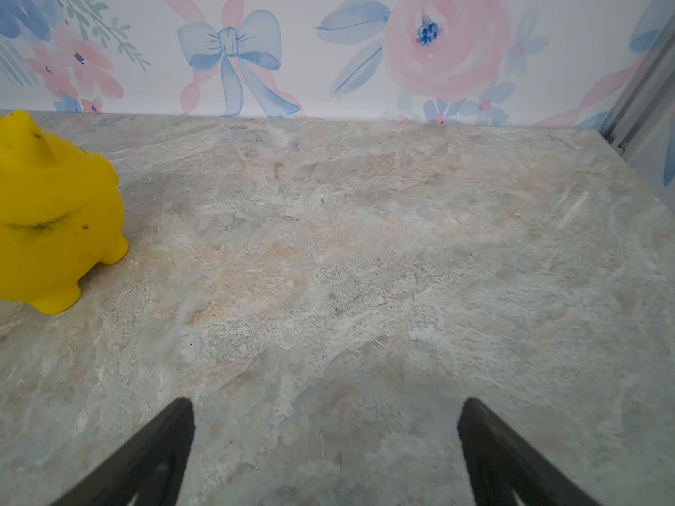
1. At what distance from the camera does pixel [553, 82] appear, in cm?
~35.3 centimetres.
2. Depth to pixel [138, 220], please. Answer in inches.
~10.8 inches.
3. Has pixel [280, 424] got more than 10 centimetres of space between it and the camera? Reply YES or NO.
YES.
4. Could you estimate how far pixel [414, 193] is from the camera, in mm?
~299 millimetres.
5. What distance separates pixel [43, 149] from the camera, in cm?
~17.0 centimetres.
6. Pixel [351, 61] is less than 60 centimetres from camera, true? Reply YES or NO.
YES.
